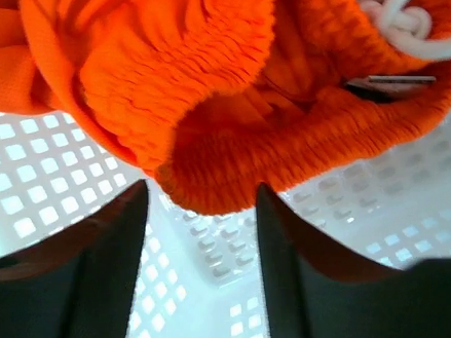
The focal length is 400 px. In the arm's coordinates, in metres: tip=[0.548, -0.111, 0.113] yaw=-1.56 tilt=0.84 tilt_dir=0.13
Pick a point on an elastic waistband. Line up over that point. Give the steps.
Elastic waistband: at (218, 152)
Going straight down, the gripper lands at: (212, 180)
Gap right in the picture ≈ 0.000 m
Gap up in the picture ≈ 0.011 m
Picture right, in the arm's axes = (cos(yaw), sin(yaw)) = (cos(-1.56), sin(-1.56)) = (0.011, -1.000)
Picture up, in the arm's axes = (-sin(yaw), cos(yaw)) = (1.000, 0.011)
Move = gap right · picture right + gap up · picture up = 0.000 · (0.011, -1.000) + 0.011 · (1.000, 0.011) = (0.011, 0.000) m
Goal = tip + move = (0.548, -0.111) + (0.011, 0.000) = (0.559, -0.111) m
Length of the move = √(0.011² + 0.000²) = 0.011 m
Lined up already (within 0.02 m)? 0.011 < 0.02, so yes
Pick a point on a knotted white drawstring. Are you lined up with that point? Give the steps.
Knotted white drawstring: at (408, 21)
Going straight down, the gripper lands at: (212, 180)
Gap right in the picture ≈ 0.076 m
Gap up in the picture ≈ 0.063 m
Picture right, in the arm's axes = (cos(yaw), sin(yaw)) = (cos(-1.56), sin(-1.56)) = (0.011, -1.000)
Picture up, in the arm's axes = (-sin(yaw), cos(yaw)) = (1.000, 0.011)
Move = gap right · picture right + gap up · picture up = 0.076 · (0.011, -1.000) + 0.063 · (1.000, 0.011) = (0.064, -0.075) m
Goal = tip + move = (0.548, -0.111) + (0.064, -0.075) = (0.612, -0.186) m
Length of the move = √(0.064² + (-0.075)²) = 0.099 m
Lined up (within 0.02 m)? 0.099 ≥ 0.02, so no
